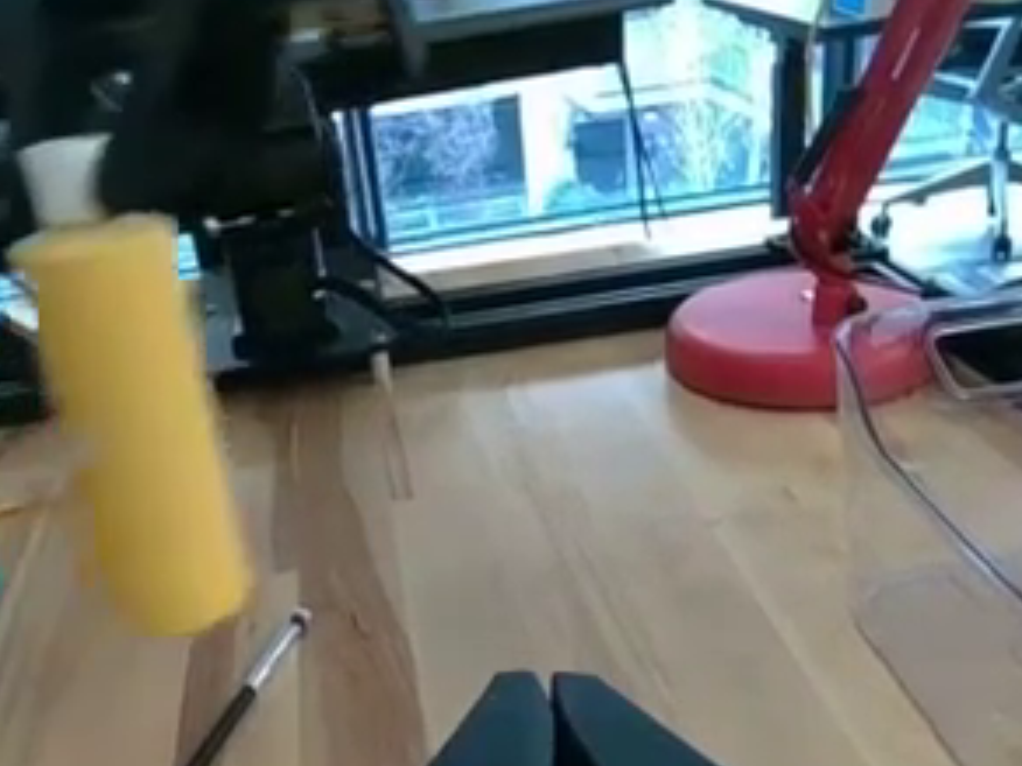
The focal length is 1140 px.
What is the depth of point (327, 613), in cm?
46.4
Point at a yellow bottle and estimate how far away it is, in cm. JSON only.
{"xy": [124, 344], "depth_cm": 34.7}
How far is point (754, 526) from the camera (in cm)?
48.7
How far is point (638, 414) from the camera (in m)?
0.599
